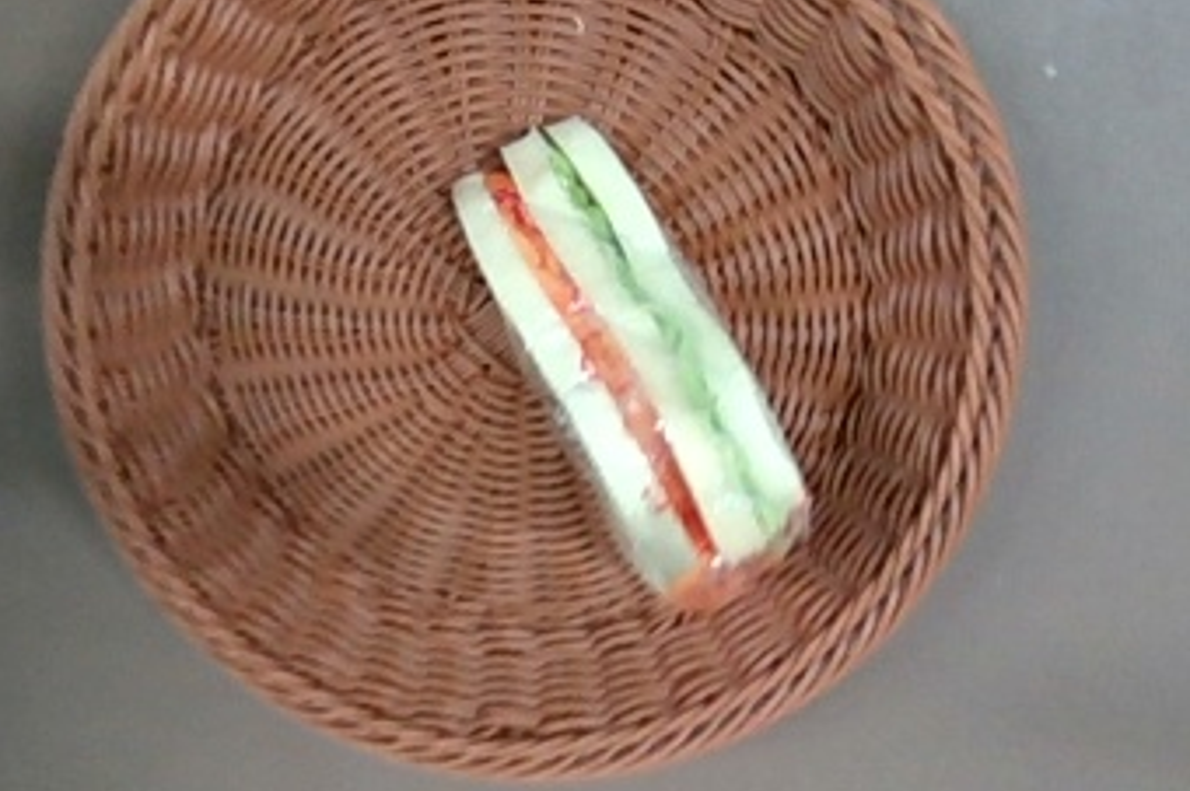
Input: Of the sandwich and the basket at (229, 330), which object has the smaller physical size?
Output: the sandwich
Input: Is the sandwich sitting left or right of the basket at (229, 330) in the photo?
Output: right
